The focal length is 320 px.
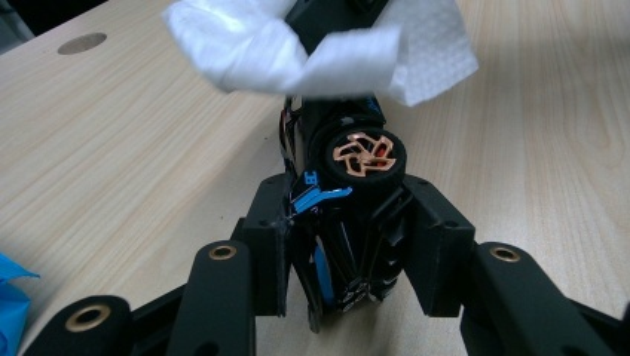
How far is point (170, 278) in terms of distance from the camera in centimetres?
14.0

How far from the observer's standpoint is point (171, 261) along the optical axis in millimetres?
146

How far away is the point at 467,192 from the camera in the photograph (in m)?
0.15

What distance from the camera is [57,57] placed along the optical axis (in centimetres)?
32.2

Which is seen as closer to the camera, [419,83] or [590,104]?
[419,83]

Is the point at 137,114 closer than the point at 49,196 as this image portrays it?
No

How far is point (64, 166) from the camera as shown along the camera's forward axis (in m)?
0.20

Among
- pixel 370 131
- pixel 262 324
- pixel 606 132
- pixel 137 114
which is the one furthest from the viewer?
pixel 137 114

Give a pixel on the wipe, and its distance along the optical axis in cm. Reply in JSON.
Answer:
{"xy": [320, 48], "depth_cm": 8.1}

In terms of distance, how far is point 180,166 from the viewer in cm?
18.9

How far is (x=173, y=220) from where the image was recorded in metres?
0.16

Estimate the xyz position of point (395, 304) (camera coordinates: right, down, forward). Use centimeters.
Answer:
(3.1, 4.8, 12.2)

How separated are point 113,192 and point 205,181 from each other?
5.3 centimetres

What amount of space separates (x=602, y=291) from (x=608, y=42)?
20.2 centimetres

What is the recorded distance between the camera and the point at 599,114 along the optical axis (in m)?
0.18

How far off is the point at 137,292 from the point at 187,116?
4.95 inches

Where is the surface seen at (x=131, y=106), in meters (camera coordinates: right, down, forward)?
(-0.138, -0.054, 0.241)

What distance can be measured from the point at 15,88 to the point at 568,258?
1.359 feet
